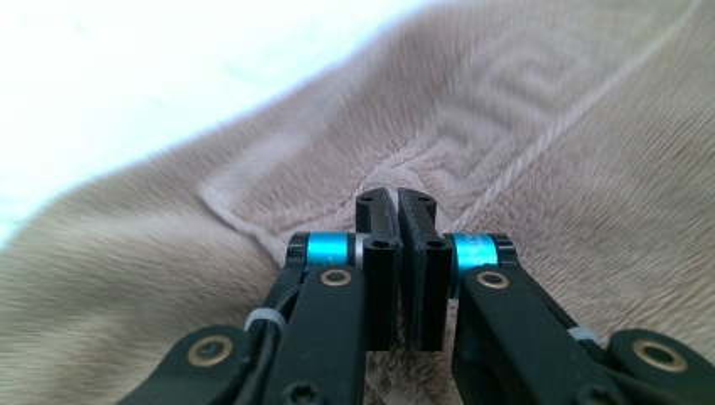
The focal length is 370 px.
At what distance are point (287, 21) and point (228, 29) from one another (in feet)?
0.124

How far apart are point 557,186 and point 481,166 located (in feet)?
0.106

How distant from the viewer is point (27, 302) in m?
0.125

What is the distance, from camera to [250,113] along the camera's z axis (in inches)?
7.41

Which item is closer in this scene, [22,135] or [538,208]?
[538,208]

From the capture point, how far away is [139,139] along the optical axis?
0.185m

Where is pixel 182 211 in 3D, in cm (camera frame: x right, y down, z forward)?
(-7.4, 0.4, 15.4)

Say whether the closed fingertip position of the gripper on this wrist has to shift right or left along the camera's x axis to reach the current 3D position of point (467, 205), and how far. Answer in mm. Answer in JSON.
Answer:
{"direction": "right", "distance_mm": 36}

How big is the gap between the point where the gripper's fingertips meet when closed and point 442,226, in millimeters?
39

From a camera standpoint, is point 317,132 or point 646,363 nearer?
point 646,363

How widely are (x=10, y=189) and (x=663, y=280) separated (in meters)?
0.281

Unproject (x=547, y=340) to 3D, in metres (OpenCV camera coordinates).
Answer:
(0.029, 0.021, 0.056)

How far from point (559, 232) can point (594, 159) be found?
0.145 feet

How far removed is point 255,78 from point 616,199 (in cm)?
18.9

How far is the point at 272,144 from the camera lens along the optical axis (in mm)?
176

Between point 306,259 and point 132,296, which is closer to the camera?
point 306,259

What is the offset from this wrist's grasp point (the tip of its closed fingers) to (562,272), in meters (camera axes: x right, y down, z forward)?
(0.064, 0.018, 0.017)

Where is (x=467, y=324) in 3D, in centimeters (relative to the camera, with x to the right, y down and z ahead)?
(2.2, 2.4, 7.2)

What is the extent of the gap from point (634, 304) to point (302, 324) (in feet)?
0.391

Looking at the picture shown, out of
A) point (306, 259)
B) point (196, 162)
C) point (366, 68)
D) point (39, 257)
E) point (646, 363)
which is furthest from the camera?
point (366, 68)

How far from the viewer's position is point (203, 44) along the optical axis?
0.735 ft

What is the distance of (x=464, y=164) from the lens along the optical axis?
0.166 m

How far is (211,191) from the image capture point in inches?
6.37

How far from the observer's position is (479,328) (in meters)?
0.065

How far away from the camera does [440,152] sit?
0.564 feet

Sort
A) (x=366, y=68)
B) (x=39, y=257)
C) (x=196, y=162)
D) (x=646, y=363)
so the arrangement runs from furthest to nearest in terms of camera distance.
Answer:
(x=366, y=68), (x=196, y=162), (x=39, y=257), (x=646, y=363)

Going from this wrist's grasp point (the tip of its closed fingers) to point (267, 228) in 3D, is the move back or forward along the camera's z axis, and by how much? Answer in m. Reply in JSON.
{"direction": "forward", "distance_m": 0.038}
